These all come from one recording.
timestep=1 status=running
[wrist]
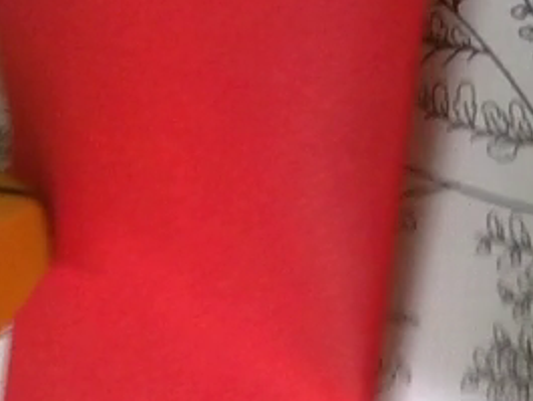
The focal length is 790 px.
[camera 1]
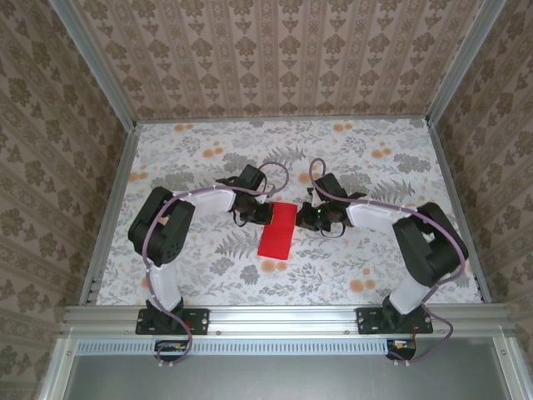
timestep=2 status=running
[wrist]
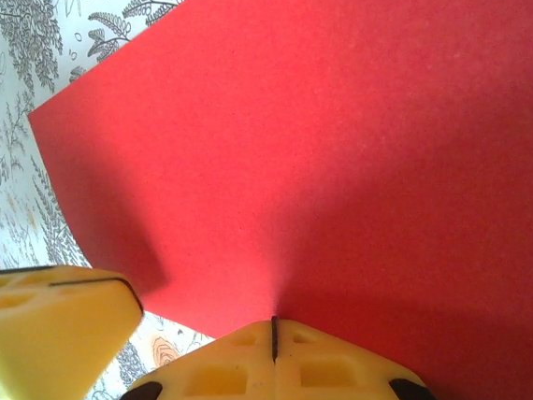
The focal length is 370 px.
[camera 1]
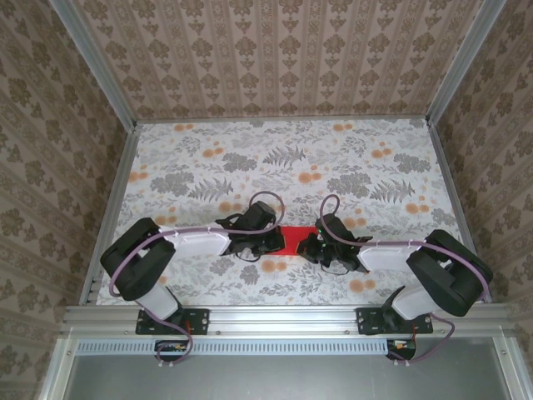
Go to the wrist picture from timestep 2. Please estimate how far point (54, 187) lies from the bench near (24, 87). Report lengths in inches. ~2.3 inches
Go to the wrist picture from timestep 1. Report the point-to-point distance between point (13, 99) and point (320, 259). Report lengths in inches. ~2.8 inches
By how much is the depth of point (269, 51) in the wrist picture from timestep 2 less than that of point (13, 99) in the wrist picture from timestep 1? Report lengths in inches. 3.1 inches
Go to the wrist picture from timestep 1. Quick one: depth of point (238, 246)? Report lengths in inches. ~4.9 inches
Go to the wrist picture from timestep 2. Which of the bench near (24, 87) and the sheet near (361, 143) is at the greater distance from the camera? the bench
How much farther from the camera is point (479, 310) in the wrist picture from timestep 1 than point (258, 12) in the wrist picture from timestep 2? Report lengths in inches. 1.3 inches
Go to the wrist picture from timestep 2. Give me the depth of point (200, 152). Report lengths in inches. ~3.8 inches
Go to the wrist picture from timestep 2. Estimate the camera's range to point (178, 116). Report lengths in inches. ~4.0 inches
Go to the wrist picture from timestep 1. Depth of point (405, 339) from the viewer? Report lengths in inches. ~4.5 inches
